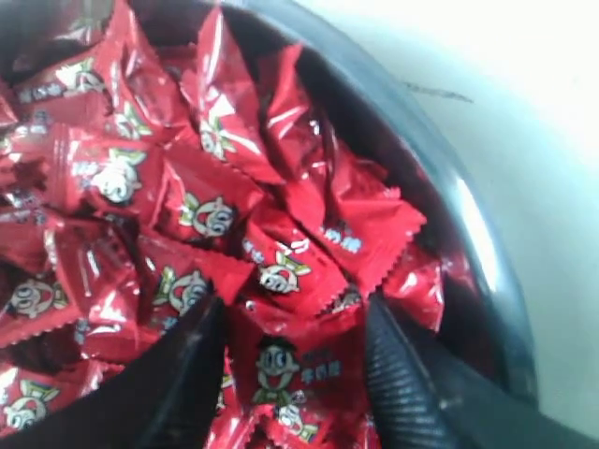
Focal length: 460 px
Give me the depth of the spot at column 21, row 269. (Unit: cm) Reply in plain English.
Looks like 13.6 cm.
From this vantage point, how far off is the spot at column 299, row 109? (Unit: cm) Reply in plain English.
It's roughly 10.9 cm from the lens.
Work out how far the spot at column 242, row 379 is from the camera's viewpoint. (Unit: cm) Reply in plain English.
About 12.7 cm.
How far away from the viewer does the spot at column 416, row 307 sit? (Unit: cm) Reply in plain English.
Maybe 12.2 cm.
What's the distance from my viewpoint to the spot at column 200, row 197? (Unit: cm) Reply in plain English.
I'd say 12.1 cm.
